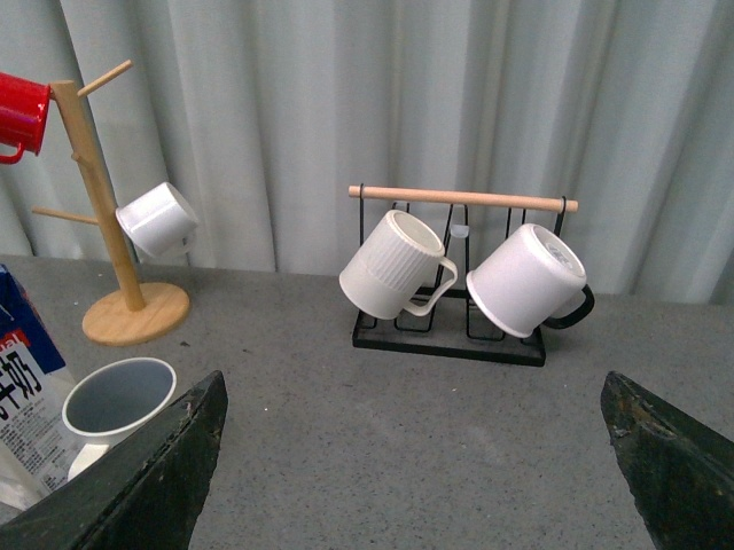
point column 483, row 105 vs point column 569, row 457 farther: point column 483, row 105
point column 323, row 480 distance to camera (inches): 15.5
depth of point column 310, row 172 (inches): 24.4
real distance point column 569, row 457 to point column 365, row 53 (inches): 19.0
